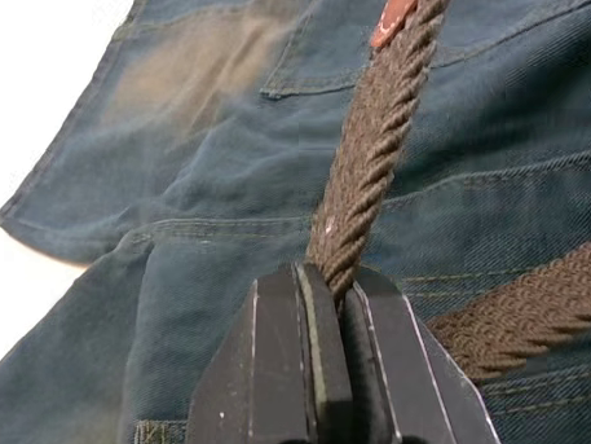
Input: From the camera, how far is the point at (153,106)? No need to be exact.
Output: That's 40 cm.
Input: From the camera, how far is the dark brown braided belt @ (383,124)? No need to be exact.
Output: That's 9 cm.
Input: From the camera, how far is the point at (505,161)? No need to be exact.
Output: That's 19 cm.
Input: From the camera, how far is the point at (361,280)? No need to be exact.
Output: That's 8 cm.
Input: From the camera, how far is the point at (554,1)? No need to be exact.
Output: That's 22 cm.
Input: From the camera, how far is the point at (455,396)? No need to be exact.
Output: That's 6 cm.
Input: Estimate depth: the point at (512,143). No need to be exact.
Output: I'd estimate 19 cm.
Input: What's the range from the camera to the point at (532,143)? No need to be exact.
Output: The depth is 18 cm.
